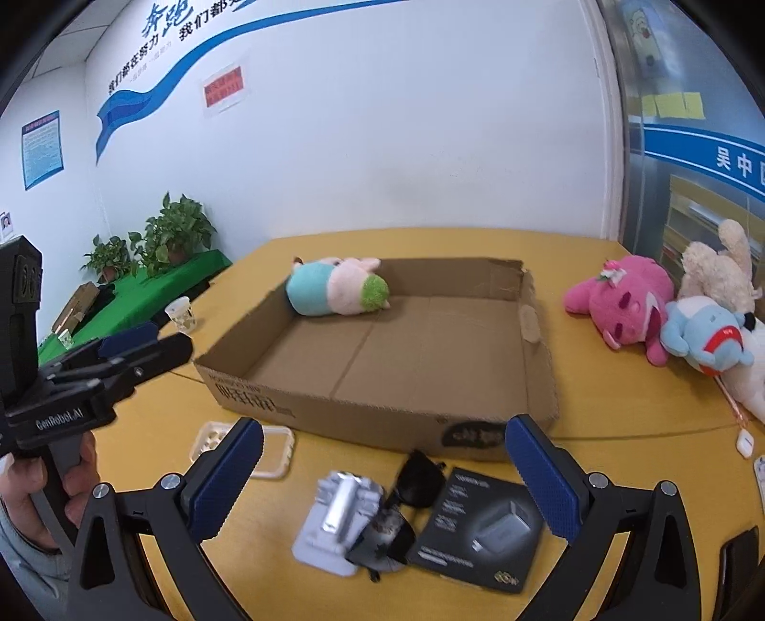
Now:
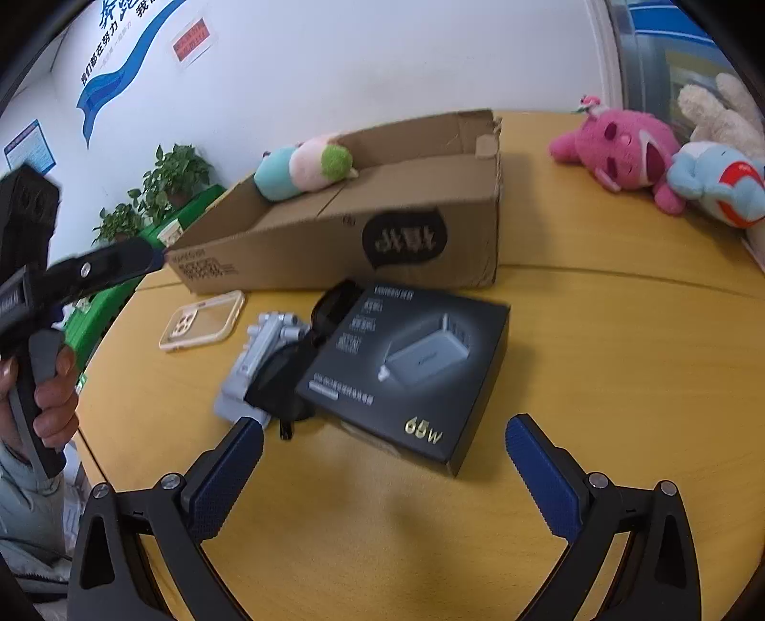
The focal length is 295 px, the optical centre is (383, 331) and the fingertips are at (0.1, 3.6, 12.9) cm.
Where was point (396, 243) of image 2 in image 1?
[471, 436]
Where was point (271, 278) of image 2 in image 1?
[329, 430]
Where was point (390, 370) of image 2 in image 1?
[481, 544]
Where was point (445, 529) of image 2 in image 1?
out of view
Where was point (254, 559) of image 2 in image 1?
out of view
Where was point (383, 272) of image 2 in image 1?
[451, 449]
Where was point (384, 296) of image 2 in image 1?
[465, 483]
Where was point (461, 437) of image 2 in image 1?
[526, 578]
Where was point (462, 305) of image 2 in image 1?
[522, 492]
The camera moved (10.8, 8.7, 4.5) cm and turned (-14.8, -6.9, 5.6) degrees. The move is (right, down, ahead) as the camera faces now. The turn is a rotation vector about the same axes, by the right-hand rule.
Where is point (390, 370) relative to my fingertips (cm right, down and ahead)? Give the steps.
Same point in image 1: (481, 544)
Lens distortion: too large to triangulate
Depth by eye ≈ 15.4 cm
Right of the camera = (x - centre x) * depth / focal length = (390 - 383) * 15.4 / 295 = 0.4 cm
Down from the camera = (y - centre y) * depth / focal length = (370 - 331) * 15.4 / 295 = 2.0 cm
Offset = (right, down, depth) - fingertips = (0.4, 2.0, 15.4) - (0.1, 3.6, 12.9) = (0.3, -1.6, 2.5) cm
Would the fingertips close on that exact spot? no
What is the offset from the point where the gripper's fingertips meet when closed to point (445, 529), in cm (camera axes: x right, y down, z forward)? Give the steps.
Same point in image 1: out of view, so can't triangulate
Depth by eye ≈ 13.1 cm
Right of the camera ≈ 3.4 cm
Down from the camera ≈ 10.7 cm
Offset = (right, down, depth) - fingertips = (3.4, 10.7, 13.1) - (0.1, 3.6, 12.9) = (3.3, 7.1, 0.2) cm
Would the fingertips close on that exact spot? no
